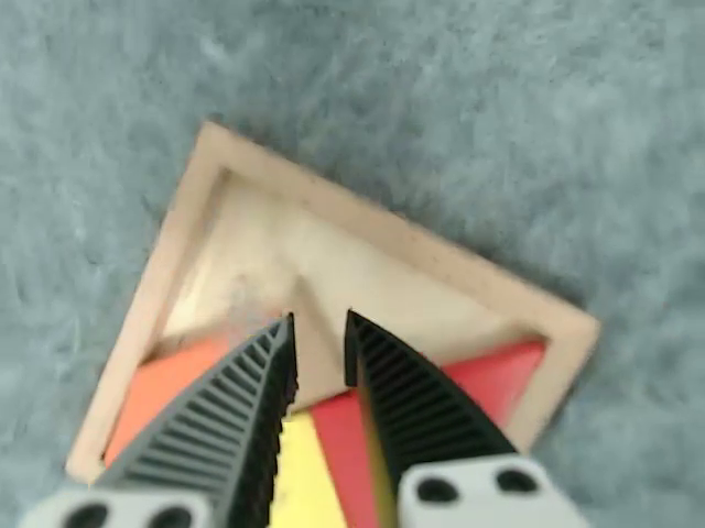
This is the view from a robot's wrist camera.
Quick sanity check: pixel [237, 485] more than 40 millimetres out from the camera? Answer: yes
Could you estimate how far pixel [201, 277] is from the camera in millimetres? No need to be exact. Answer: 158
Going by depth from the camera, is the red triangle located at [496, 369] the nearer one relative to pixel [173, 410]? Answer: no
